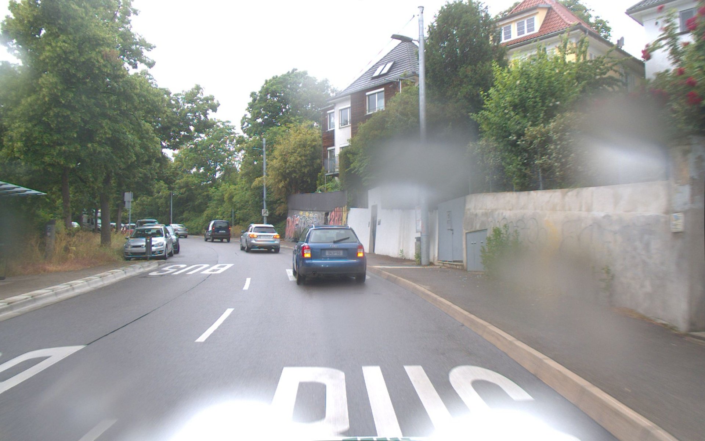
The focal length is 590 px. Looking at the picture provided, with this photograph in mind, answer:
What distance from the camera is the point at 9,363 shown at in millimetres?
6543

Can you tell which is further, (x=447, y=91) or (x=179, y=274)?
(x=447, y=91)

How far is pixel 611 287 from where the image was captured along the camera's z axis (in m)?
9.32

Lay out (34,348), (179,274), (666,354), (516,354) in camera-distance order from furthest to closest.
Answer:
(179,274)
(34,348)
(516,354)
(666,354)

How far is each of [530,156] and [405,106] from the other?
1242 centimetres

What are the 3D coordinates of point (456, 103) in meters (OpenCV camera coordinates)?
(3.41, -3.73, 20.45)

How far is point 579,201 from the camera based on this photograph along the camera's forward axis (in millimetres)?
10736

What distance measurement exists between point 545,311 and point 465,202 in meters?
8.63

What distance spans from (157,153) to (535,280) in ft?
58.5

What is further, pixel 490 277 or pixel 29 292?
pixel 490 277

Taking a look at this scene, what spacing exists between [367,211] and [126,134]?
41.4ft

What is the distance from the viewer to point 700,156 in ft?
24.8

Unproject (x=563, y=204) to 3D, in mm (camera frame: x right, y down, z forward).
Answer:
(3940, -225, 11367)

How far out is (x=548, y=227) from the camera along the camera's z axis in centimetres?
1195

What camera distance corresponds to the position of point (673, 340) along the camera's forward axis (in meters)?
6.95

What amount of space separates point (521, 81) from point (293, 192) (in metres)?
36.4

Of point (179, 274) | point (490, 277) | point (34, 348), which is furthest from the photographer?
point (179, 274)

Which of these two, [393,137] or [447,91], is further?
[393,137]

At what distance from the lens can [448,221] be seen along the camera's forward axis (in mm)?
18903

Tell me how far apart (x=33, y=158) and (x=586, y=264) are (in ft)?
58.6

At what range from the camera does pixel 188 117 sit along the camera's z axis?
29.8 meters

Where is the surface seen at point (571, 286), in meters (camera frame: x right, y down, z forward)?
(3.86, 1.20, 10.75)

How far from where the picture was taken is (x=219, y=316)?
9.71 metres
